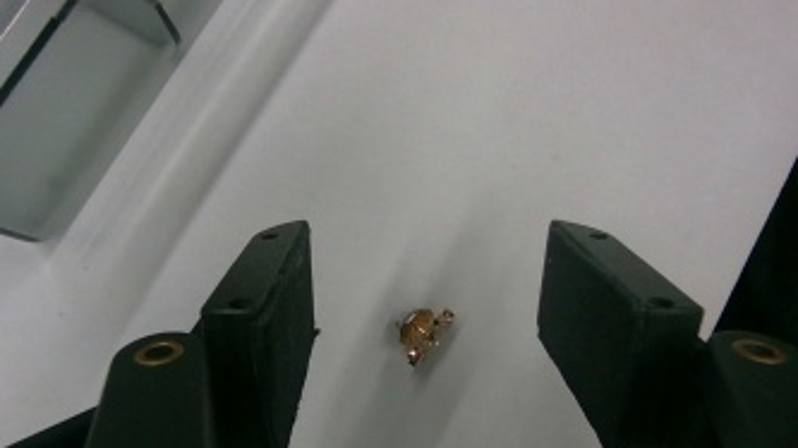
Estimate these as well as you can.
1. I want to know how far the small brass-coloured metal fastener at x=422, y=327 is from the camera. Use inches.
Somewhere near 5.1 inches.
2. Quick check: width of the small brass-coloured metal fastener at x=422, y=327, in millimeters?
I'd put it at 15 millimeters.
